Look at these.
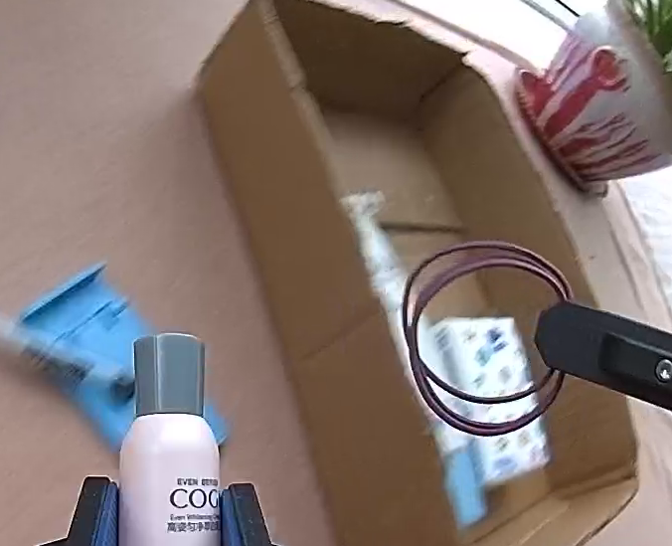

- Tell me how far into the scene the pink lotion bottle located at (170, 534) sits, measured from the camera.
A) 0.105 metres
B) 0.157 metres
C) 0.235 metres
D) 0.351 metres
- A)
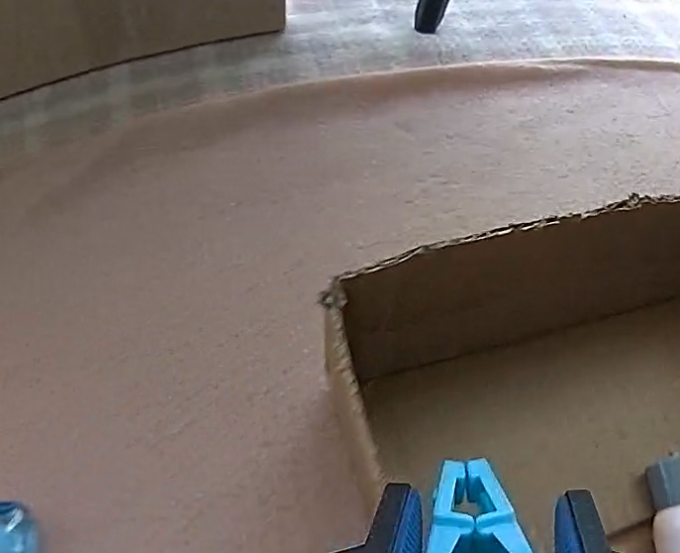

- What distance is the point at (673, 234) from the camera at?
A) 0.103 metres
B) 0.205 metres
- B)
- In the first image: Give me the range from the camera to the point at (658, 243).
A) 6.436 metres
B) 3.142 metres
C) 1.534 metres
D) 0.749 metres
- D)
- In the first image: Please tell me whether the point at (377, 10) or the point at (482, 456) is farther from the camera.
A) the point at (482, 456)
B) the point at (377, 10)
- B)
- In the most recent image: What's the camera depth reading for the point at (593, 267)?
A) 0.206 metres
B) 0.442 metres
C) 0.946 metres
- A)
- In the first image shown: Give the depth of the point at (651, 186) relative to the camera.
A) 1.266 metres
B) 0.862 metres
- B)
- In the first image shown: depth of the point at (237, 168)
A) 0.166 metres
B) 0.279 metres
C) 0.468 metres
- B)
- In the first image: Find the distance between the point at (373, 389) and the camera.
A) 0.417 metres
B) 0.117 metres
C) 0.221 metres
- C)
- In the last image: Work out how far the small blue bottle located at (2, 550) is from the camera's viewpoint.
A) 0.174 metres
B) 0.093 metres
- A)
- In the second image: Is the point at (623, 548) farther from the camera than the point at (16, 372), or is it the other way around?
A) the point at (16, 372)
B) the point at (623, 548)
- A)
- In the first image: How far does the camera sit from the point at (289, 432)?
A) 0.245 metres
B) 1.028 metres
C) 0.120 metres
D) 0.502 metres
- A)
